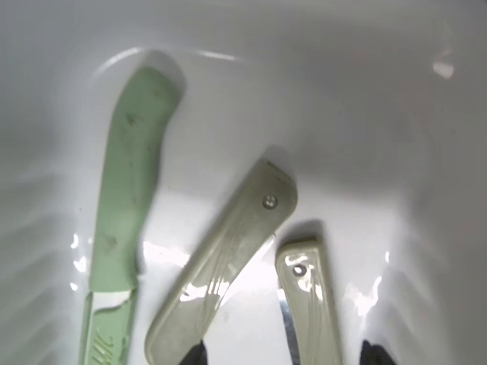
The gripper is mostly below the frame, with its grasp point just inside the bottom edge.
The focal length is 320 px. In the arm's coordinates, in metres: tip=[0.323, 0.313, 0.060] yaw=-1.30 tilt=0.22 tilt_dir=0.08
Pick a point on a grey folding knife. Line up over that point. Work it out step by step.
Grey folding knife: at (224, 266)
Going straight down, the gripper lands at: (288, 274)
Offset right in the image ≈ -0.028 m
Offset up in the image ≈ 0.005 m
Image right, in the arm's axes = (cos(yaw), sin(yaw)) = (cos(-1.30), sin(-1.30)) = (0.267, -0.964)
Image up, in the arm's axes = (-sin(yaw), cos(yaw)) = (0.964, 0.267)
Move = offset right × image right + offset up × image up = -0.028 × (0.267, -0.964) + 0.005 × (0.964, 0.267) = (-0.003, 0.028) m
Goal = tip + move = (0.323, 0.313) + (-0.003, 0.028) = (0.320, 0.341) m
Distance to move = √((-0.003)² + 0.028²) = 0.028 m
Lined up to begin with (within 0.02 m)? 0.028 ≥ 0.02, so no
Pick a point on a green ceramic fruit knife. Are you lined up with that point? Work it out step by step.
Green ceramic fruit knife: at (122, 175)
Going straight down, the gripper lands at: (288, 274)
Offset right in the image ≈ -0.063 m
Offset up in the image ≈ 0.043 m
Image right, in the arm's axes = (cos(yaw), sin(yaw)) = (cos(-1.30), sin(-1.30)) = (0.267, -0.964)
Image up, in the arm's axes = (-sin(yaw), cos(yaw)) = (0.964, 0.267)
Move = offset right × image right + offset up × image up = -0.063 × (0.267, -0.964) + 0.043 × (0.964, 0.267) = (0.025, 0.072) m
Goal = tip + move = (0.323, 0.313) + (0.025, 0.072) = (0.348, 0.385) m
Distance to move = √(0.025² + 0.072²) = 0.076 m
Lined up (within 0.02 m)? 0.076 ≥ 0.02, so no
